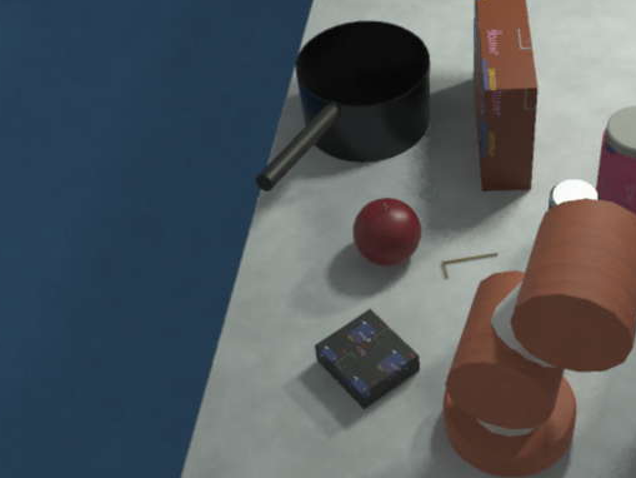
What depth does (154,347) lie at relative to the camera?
2263mm

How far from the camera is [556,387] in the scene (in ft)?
3.37

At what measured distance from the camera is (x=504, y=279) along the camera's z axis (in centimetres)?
106.8

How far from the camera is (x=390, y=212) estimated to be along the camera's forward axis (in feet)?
4.17

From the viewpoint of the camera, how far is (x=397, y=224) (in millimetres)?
1266

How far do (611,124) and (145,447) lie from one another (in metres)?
1.19

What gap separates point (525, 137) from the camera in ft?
4.29

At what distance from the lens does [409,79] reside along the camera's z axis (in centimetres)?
150.7

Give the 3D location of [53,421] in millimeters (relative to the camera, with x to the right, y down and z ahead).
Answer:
(-503, 345, 2168)

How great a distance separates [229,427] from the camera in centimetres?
118.9

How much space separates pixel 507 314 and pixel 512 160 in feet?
1.22

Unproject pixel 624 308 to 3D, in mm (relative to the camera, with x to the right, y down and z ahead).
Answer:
(246, 56, 907)

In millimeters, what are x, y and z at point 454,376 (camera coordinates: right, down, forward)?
(125, 125, 1036)

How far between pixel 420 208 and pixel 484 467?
0.37 metres

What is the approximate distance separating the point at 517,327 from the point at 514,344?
0.189ft

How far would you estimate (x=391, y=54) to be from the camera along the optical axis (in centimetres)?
149.7
